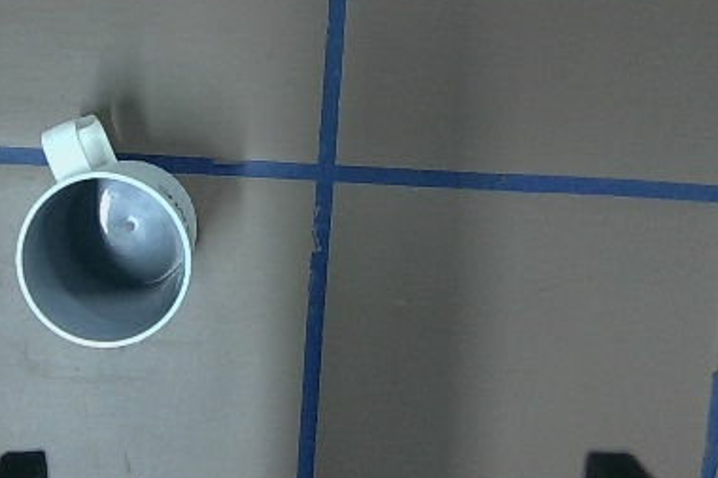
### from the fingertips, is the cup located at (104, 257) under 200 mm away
No

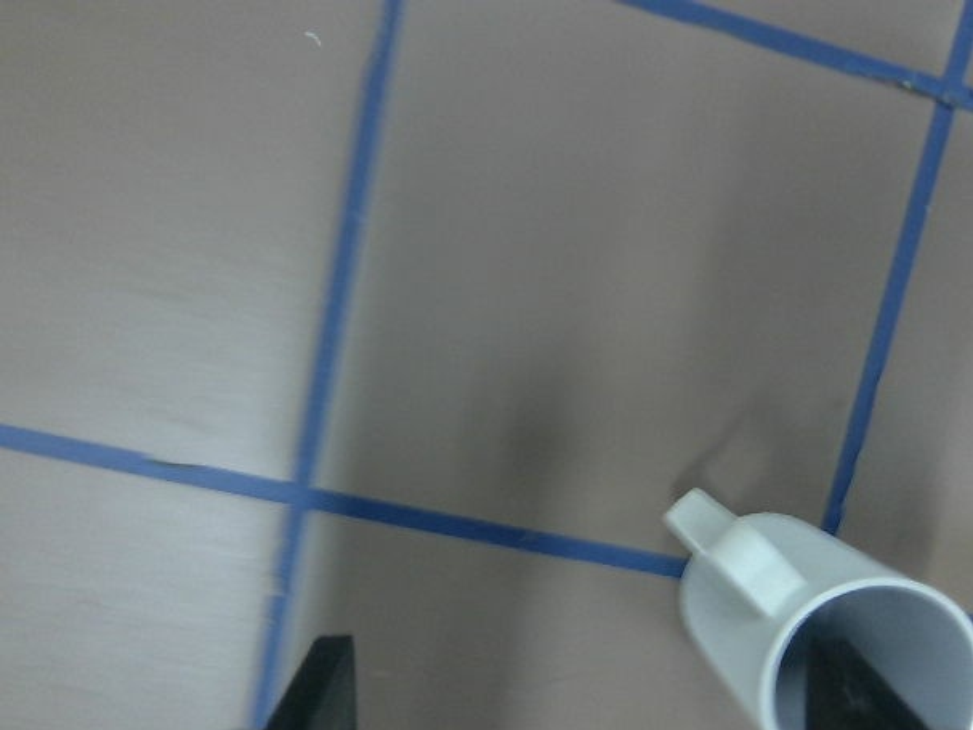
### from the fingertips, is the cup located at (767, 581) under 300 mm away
Yes

